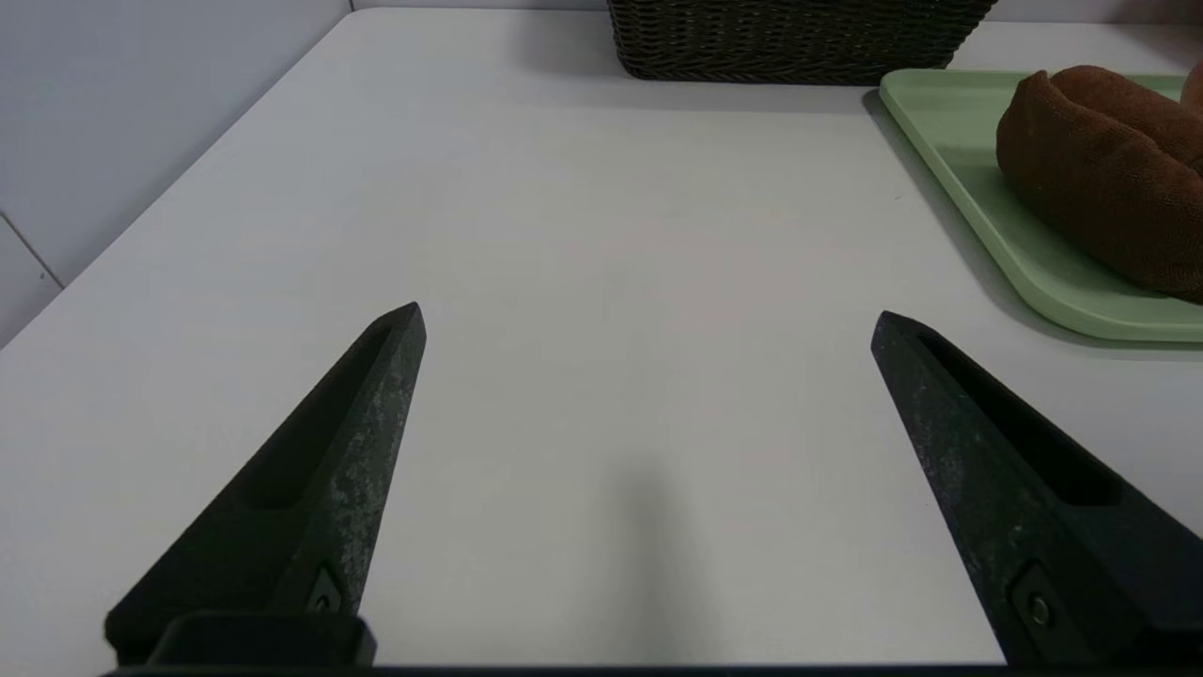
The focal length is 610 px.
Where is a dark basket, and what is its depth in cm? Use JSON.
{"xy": [800, 37], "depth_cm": 40.7}
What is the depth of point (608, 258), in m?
0.288
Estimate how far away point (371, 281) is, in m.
0.276
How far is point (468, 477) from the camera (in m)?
0.202
